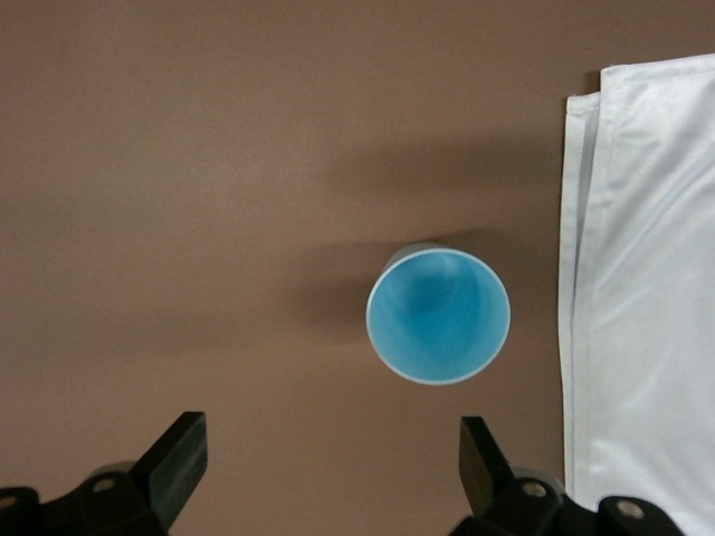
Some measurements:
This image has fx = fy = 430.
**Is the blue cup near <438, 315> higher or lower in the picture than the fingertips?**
higher

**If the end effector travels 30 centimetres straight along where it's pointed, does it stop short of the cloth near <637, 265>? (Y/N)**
N

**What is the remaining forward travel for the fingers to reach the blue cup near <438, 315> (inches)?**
6.0

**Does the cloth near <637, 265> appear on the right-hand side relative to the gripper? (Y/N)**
Y

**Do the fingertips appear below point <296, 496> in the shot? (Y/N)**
N

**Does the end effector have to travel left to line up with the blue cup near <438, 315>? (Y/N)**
N

